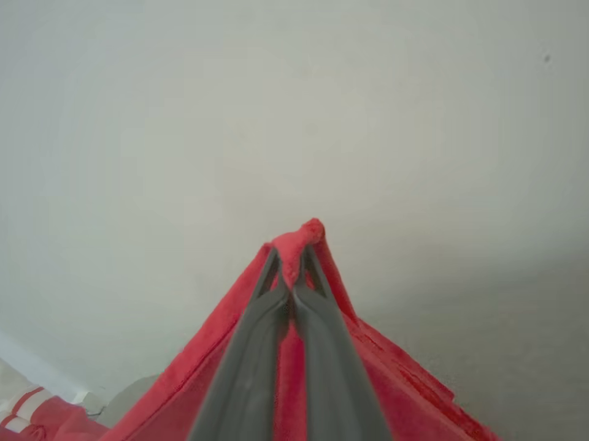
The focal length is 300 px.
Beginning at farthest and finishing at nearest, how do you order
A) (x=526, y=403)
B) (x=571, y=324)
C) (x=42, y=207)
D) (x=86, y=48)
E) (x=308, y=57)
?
(x=42, y=207), (x=86, y=48), (x=308, y=57), (x=571, y=324), (x=526, y=403)

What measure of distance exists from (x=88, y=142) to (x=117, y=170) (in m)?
0.064

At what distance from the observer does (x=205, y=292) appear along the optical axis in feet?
2.142

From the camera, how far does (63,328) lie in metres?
0.858

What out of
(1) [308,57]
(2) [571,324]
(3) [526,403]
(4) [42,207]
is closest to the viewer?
(3) [526,403]

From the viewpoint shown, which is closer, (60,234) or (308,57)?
(308,57)

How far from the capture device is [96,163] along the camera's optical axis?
1.793 ft

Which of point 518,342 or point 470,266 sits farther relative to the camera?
point 470,266

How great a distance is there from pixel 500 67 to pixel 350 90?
181 mm

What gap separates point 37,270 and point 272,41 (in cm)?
79.4

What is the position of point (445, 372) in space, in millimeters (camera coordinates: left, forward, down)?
(-165, 306, 166)

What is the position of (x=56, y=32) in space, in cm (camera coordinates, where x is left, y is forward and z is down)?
(32.6, 42.1, -25.9)

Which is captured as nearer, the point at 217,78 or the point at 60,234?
the point at 217,78

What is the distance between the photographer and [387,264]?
52.3cm

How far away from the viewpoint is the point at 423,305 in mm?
550

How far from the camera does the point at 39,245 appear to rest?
2.277 feet

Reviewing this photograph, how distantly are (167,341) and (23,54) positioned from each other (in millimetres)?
658

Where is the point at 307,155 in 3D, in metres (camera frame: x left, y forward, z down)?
(-0.020, 0.459, -0.098)

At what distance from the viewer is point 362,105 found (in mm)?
411

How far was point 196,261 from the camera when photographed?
0.611 meters

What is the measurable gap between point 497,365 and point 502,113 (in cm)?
30.6

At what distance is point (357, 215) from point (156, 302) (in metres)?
0.525

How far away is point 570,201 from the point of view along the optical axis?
40.9 centimetres
